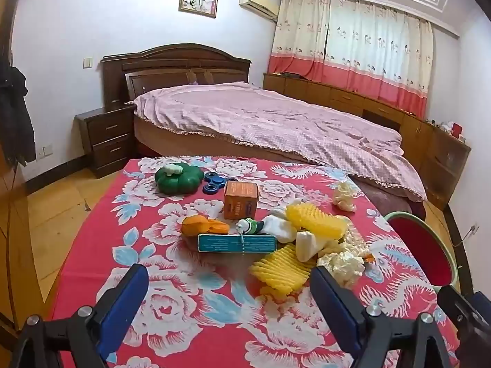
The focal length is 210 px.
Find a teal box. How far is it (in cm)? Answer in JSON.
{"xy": [236, 243], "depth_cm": 23.6}
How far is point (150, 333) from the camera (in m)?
0.178
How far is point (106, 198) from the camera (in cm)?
35.8
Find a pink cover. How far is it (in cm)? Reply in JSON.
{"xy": [266, 124], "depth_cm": 102.0}
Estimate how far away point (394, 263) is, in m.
0.260
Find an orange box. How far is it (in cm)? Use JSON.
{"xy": [240, 200], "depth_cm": 31.1}
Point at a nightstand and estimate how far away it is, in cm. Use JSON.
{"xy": [107, 138], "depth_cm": 139.2}
